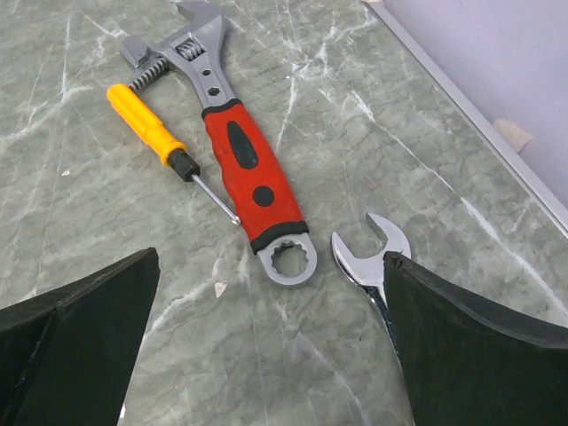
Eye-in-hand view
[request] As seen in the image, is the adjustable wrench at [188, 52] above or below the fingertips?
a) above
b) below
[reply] a)
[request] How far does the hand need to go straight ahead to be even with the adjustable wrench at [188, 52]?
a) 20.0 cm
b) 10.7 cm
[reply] a)
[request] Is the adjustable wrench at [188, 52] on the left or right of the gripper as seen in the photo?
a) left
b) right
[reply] a)
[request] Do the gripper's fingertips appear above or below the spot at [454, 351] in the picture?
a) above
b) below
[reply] a)
